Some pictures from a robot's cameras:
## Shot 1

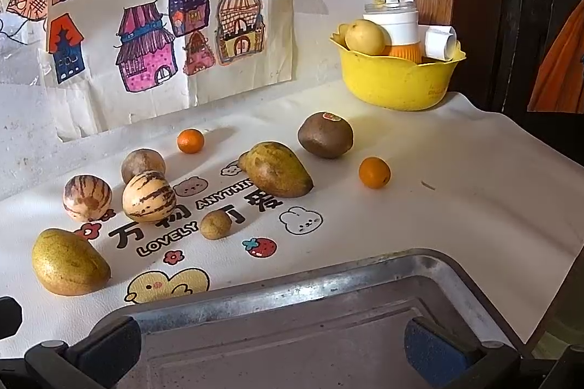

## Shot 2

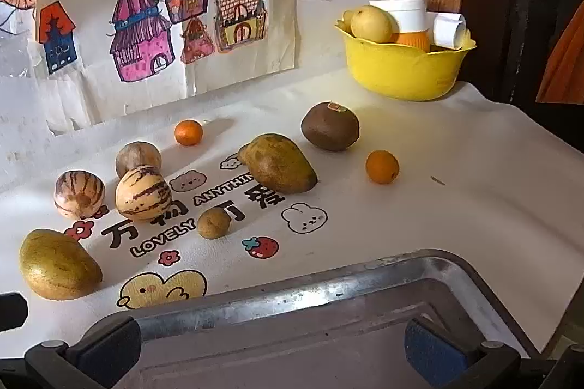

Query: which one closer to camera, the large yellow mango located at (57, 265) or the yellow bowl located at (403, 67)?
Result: The large yellow mango.
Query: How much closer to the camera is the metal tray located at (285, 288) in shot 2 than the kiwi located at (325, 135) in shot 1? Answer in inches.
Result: 6.6 inches.
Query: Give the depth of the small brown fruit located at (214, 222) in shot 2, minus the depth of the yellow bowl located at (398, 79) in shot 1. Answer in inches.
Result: -7.2 inches.
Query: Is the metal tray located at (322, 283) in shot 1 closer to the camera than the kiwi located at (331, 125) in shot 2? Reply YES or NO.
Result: YES.
